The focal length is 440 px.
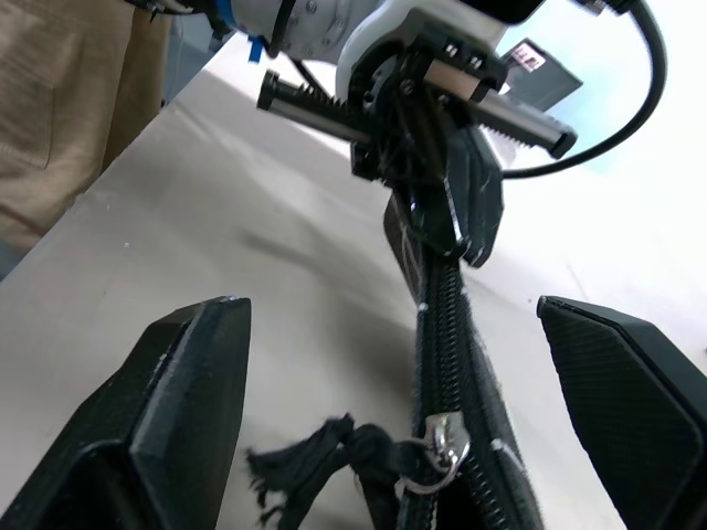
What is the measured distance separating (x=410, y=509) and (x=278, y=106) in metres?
0.127

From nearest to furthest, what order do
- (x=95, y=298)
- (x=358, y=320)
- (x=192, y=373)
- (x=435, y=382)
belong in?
(x=192, y=373) → (x=435, y=382) → (x=95, y=298) → (x=358, y=320)

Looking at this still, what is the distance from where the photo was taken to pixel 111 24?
47.4cm

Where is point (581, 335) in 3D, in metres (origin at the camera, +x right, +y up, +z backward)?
(0.045, -0.014, -0.085)

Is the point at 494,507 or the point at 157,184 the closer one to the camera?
the point at 494,507

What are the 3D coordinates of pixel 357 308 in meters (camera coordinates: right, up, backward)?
(0.003, -0.023, -0.228)

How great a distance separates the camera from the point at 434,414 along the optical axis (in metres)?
0.087

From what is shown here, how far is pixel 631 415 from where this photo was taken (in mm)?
70

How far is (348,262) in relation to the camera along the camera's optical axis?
0.829 ft

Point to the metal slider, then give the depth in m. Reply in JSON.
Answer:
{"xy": [441, 441], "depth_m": 0.082}

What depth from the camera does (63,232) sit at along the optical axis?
17.4 cm

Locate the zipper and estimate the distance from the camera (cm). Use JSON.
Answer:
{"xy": [443, 321], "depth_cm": 10.3}

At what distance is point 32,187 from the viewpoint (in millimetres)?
577

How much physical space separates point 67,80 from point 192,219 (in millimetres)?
419

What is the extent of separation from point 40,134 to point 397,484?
0.638 m

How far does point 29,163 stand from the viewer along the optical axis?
1.845ft

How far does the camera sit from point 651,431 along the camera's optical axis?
6.5 cm

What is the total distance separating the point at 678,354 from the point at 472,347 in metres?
0.039

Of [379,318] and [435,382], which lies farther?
[379,318]
